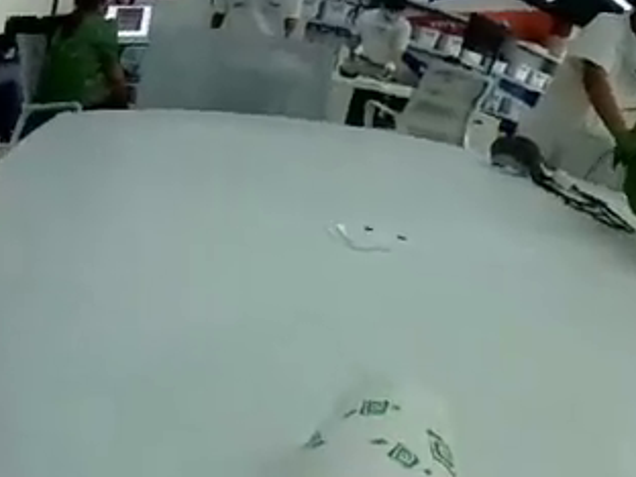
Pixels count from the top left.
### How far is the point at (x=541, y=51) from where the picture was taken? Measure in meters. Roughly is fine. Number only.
5.05

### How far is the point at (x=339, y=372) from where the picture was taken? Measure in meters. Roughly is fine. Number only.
0.24

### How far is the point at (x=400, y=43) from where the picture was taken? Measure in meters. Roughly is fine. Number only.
3.72

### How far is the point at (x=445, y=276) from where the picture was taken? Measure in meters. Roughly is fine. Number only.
0.37

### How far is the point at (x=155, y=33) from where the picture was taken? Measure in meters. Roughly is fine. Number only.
0.84

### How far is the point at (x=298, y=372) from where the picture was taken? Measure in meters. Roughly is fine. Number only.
0.24

